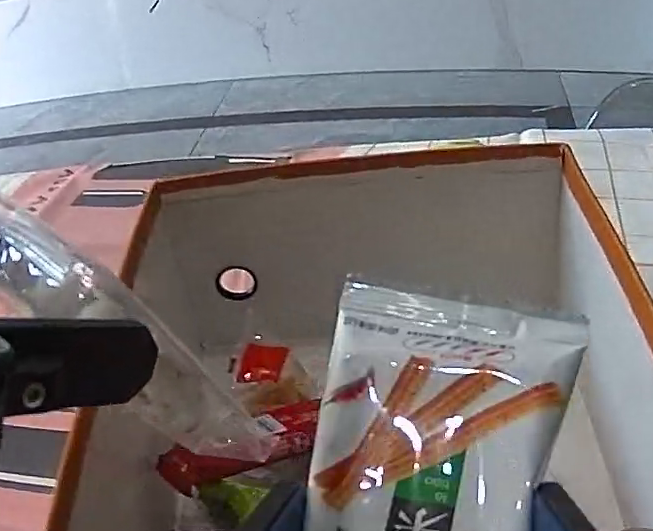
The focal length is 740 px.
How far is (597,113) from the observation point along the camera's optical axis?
4.912ft

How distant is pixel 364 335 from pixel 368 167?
0.220 meters

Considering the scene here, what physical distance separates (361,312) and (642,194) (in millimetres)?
430

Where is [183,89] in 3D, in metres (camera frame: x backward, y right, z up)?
(-1.814, -0.360, 0.438)

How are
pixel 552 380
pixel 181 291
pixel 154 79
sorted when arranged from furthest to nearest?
pixel 154 79 > pixel 181 291 > pixel 552 380

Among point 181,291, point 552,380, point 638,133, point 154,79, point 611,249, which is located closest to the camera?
point 552,380

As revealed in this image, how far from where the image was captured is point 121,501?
0.268 m

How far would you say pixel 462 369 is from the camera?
148mm

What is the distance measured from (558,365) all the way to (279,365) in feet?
0.742

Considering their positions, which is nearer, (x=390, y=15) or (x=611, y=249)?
(x=611, y=249)

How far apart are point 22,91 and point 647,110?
5.140ft

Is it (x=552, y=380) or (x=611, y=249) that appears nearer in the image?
(x=552, y=380)

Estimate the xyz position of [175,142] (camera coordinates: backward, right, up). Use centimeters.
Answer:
(-160.5, -33.2, 26.9)

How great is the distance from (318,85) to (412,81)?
219mm

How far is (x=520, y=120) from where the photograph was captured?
1.502 m

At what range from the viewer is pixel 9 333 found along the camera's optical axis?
12.5cm

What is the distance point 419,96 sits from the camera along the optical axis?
1.635 m

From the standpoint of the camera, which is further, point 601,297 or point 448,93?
point 448,93

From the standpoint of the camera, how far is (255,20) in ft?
5.632

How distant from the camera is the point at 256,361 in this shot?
0.361 metres

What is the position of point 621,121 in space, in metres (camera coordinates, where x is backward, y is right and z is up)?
(-1.465, 0.607, 0.310)

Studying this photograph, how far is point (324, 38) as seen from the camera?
5.651 ft

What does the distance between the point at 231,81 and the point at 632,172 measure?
4.612ft
